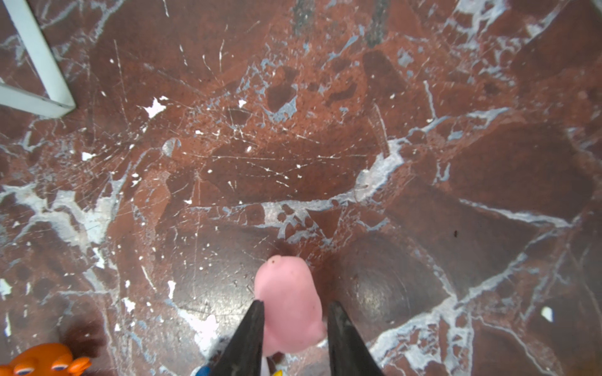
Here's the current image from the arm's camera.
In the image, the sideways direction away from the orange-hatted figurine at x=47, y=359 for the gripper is right.
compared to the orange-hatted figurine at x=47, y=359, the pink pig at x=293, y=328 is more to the right in this shot.
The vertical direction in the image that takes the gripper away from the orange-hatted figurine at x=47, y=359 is up.
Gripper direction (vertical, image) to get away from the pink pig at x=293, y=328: up.
